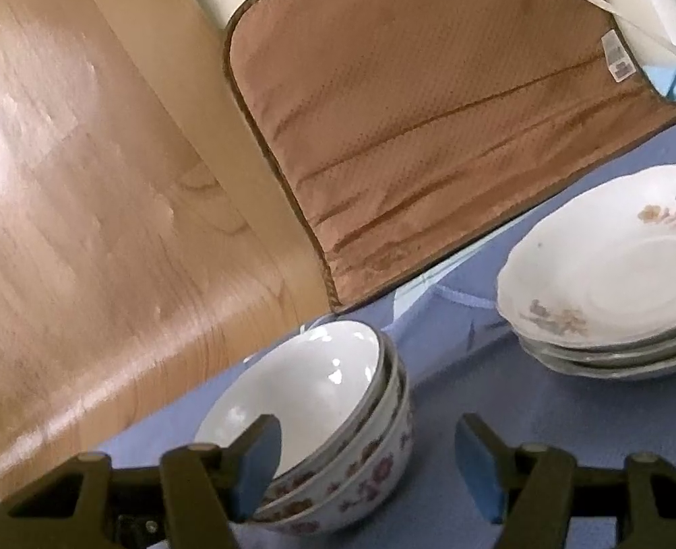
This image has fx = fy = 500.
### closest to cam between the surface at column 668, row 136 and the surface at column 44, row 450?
The surface at column 668, row 136.

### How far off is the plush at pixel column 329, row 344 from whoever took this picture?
No plush in view, so I can't say.

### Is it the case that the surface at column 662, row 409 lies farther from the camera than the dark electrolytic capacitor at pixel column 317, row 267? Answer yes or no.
This image doesn't seem to have a dark electrolytic capacitor in it.

